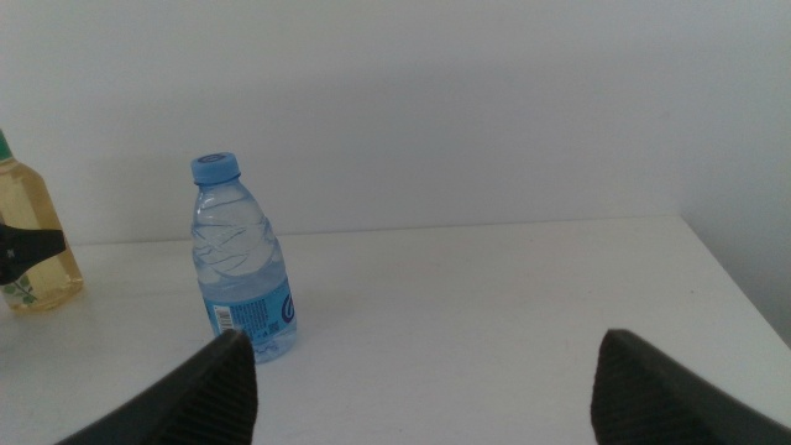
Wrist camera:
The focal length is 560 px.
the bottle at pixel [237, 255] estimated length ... 16.2 centimeters
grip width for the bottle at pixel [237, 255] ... 6.1 centimeters
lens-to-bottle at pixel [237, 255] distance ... 40.5 centimeters
